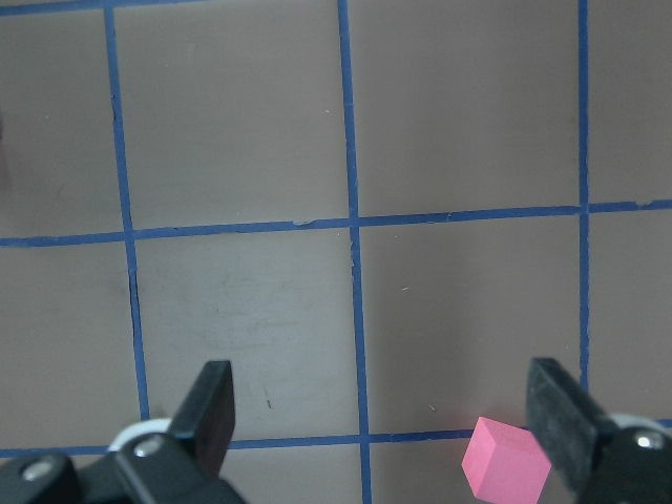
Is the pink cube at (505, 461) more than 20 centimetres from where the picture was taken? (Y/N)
Y
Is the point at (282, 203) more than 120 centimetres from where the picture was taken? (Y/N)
N
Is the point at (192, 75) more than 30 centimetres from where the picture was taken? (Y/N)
Y
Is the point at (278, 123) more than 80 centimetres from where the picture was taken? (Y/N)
N
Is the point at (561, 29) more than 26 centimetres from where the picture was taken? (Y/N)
Y
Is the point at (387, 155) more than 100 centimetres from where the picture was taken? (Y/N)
N
